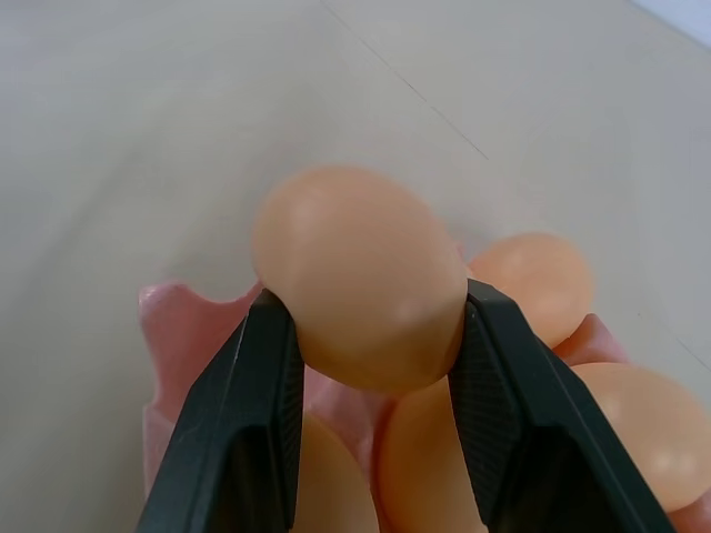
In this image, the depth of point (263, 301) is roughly 76 mm.
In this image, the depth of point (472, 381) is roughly 72 mm.
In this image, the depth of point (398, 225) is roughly 80 mm.
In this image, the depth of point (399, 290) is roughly 74 mm.
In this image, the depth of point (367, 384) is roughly 76 mm.
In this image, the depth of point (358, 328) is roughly 73 mm.
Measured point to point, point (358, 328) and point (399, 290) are 9 mm apart.
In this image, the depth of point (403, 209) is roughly 83 mm.
